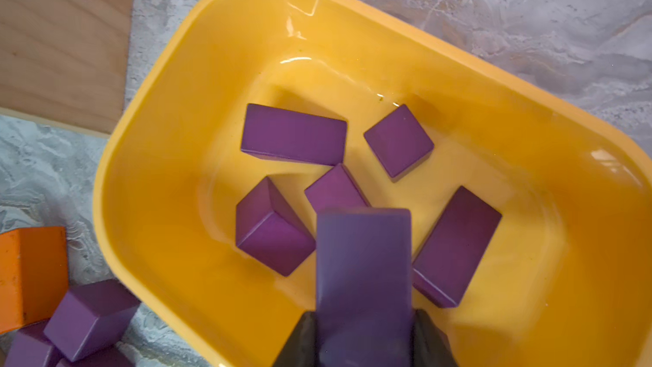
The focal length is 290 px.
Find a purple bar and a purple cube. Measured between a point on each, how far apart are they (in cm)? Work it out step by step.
Purple bar: pixel (288, 135), depth ≈ 18.4 cm
Purple cube: pixel (451, 253), depth ≈ 16.4 cm
Offset in the image plane ≈ 11.5 cm
Depth offset = 18.4 - 16.4 = 2.0 cm
Straight-line distance = √(offset in the image plane² + depth offset²) = √(11.5² + 2.0²) = 11.7 cm
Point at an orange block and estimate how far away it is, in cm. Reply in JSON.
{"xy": [25, 255], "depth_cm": 19.6}
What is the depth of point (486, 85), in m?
0.133
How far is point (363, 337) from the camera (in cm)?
8.6
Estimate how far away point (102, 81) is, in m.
0.217
